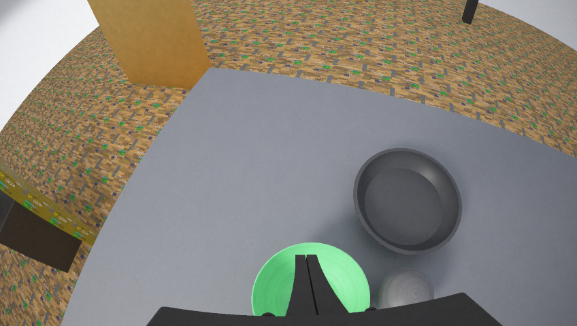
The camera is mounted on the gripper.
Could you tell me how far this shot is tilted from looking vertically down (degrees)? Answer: ~34°
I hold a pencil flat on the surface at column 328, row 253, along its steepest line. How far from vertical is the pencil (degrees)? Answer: ~15°
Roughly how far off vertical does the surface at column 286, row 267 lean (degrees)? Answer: ~33°
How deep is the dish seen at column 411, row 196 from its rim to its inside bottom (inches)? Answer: ~0.8 inches
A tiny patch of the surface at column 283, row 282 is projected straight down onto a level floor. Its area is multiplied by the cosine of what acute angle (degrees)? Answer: ~45°
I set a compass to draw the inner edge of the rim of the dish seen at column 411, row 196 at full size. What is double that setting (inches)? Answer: ~4.9 inches
